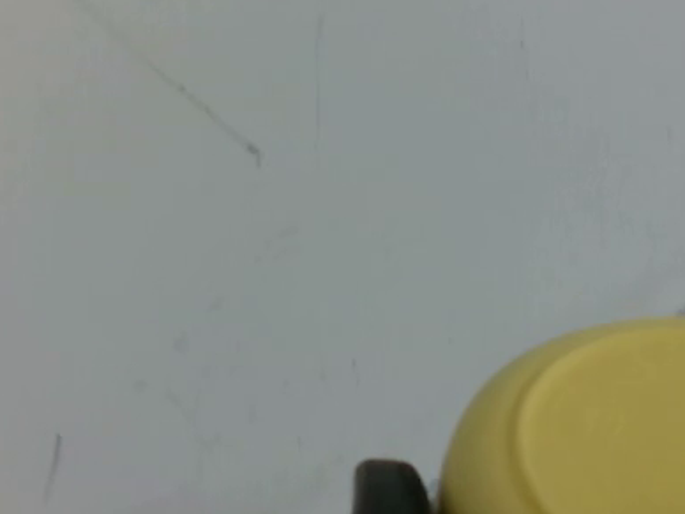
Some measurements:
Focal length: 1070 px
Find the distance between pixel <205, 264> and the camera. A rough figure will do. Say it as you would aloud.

Forty-six centimetres.

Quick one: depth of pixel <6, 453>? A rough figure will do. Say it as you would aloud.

Forty-two centimetres.

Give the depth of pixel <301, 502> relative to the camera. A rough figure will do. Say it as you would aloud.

Fifty-six centimetres.

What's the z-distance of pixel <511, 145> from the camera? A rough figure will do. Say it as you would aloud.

Fifty-nine centimetres.

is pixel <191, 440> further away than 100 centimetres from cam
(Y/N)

N.

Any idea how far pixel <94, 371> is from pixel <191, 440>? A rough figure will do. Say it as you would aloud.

Seven centimetres.

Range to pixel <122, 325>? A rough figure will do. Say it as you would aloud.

Forty-four centimetres.

